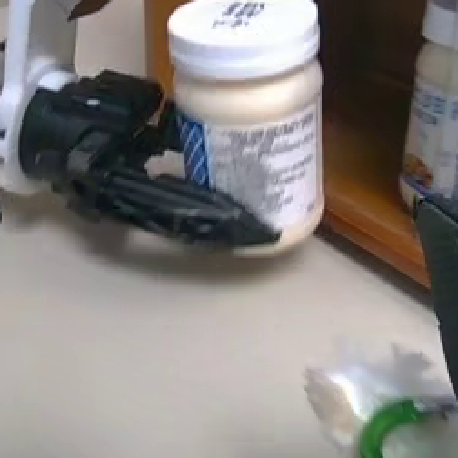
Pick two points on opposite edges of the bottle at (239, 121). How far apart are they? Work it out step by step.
Real size ≈ 5.4 cm
Endpoints: (180, 124), (320, 119)
Size in pixels = √((320 − 180)² + (124 − 119)²) = 140 px
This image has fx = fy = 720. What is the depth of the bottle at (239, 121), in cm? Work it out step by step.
Distance from the camera = focal length × real size ÷ size in pixels = 720 × 5.4 ÷ 140 = 27.8 cm
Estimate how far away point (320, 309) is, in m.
0.306
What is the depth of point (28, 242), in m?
0.351
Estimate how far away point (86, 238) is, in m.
0.355
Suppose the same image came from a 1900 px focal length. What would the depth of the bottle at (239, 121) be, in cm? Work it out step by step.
Distance from the camera = focal length × real size ÷ size in pixels = 1900 × 5.4 ÷ 140 = 73.3 cm
